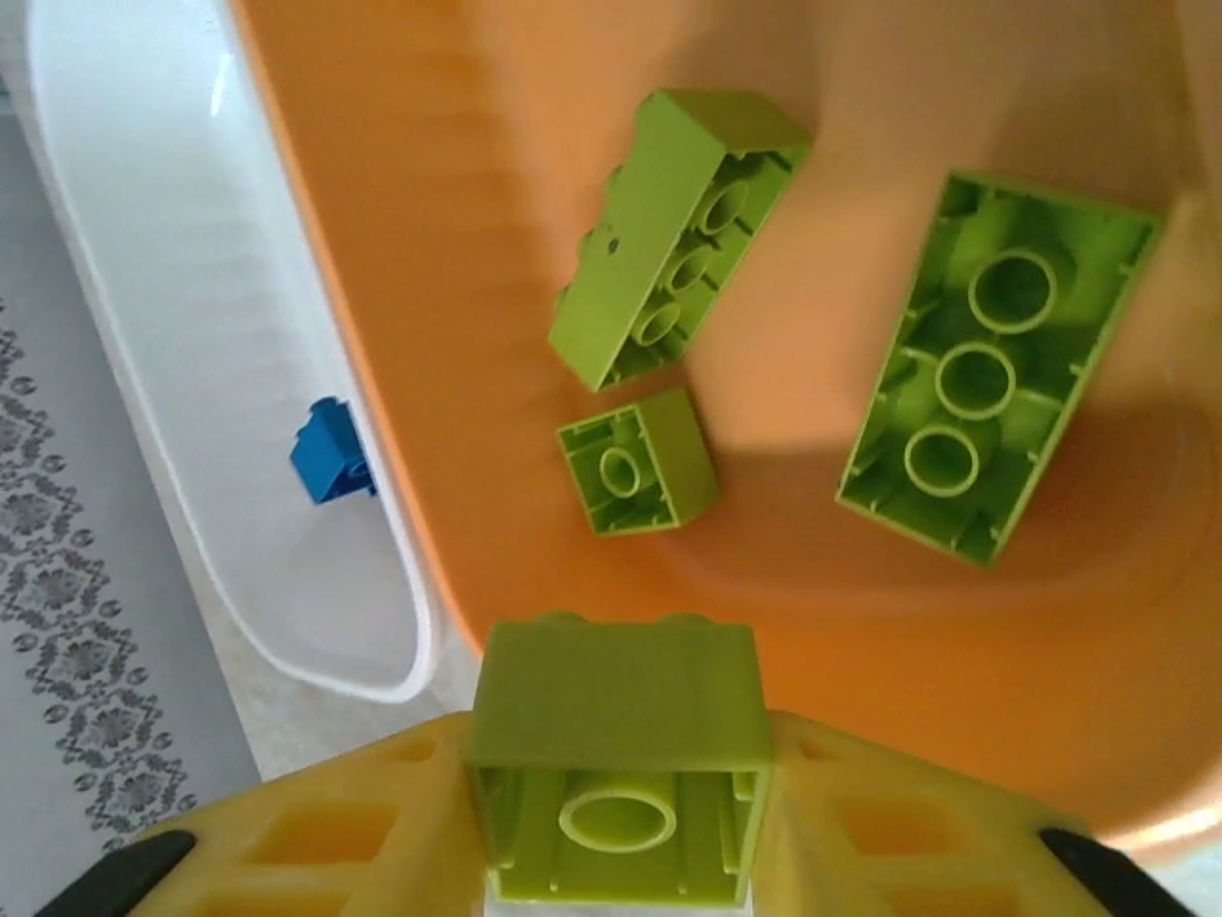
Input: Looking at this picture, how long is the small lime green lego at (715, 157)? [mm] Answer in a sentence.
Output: At full length, the small lime green lego at (715, 157) measures close to 69 mm.
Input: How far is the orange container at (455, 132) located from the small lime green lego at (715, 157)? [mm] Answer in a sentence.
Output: In the real scene, the orange container at (455, 132) and the small lime green lego at (715, 157) are separated by 91 mm, point to point.
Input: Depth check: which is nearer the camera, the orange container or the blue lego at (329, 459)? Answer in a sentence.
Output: Of the orange container and the blue lego at (329, 459), the lower depth value goes to the orange container.
